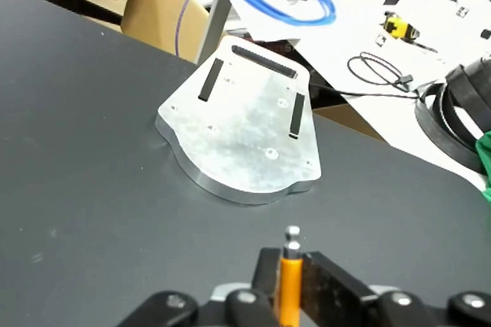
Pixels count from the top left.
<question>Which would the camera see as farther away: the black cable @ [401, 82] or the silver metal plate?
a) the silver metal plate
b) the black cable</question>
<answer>b</answer>
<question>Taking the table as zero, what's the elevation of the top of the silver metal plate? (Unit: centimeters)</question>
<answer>2.1 cm</answer>
